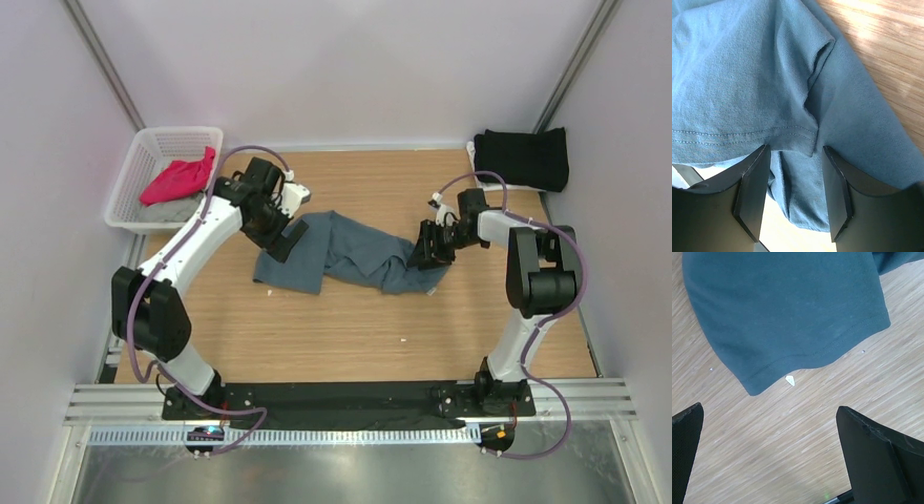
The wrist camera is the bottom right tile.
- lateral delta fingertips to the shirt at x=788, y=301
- Right 1.5 centimeters.
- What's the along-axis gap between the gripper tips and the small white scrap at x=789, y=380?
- 10.5 centimeters.
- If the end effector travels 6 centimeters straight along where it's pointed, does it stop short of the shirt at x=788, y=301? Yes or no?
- Yes.
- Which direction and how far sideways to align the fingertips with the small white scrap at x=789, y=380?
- Right 2.0 centimeters.
